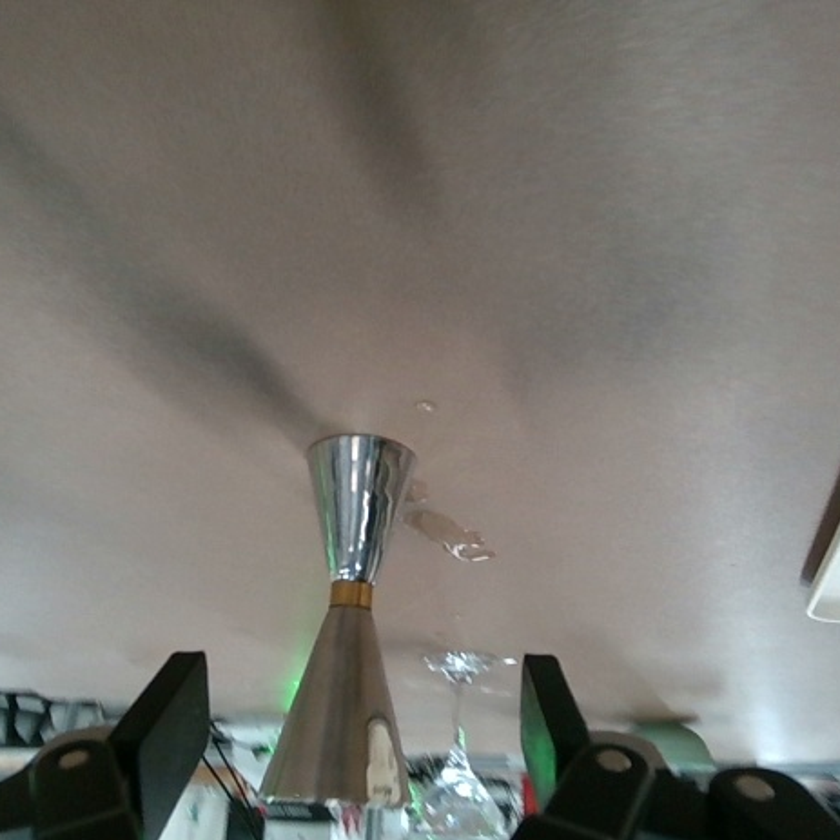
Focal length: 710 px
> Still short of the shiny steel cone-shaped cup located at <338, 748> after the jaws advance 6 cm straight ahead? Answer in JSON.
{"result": false}
